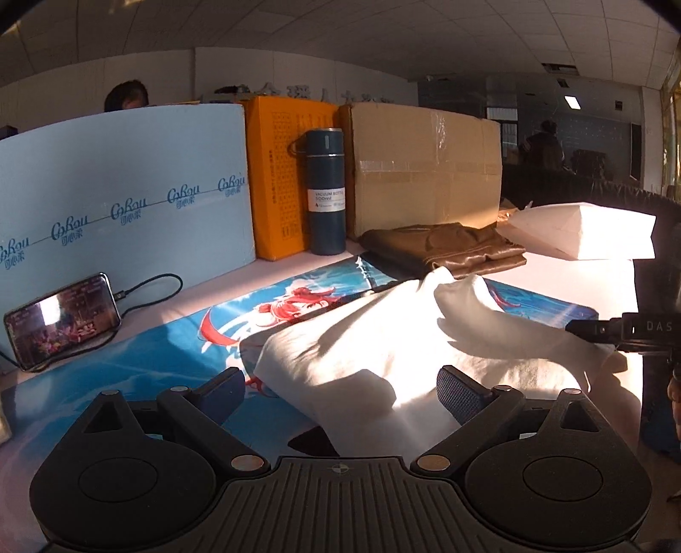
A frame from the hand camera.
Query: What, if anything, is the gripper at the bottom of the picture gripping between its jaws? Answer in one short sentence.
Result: Its jaws are apart and don't appear to be gripping anything.
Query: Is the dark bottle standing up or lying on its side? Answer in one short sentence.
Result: The dark bottle is standing upright.
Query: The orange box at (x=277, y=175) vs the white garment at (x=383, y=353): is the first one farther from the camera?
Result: yep
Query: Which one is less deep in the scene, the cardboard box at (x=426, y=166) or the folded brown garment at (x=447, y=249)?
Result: the folded brown garment
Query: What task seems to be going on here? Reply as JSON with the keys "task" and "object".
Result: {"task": "handling or folding cloth", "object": "white cloth"}
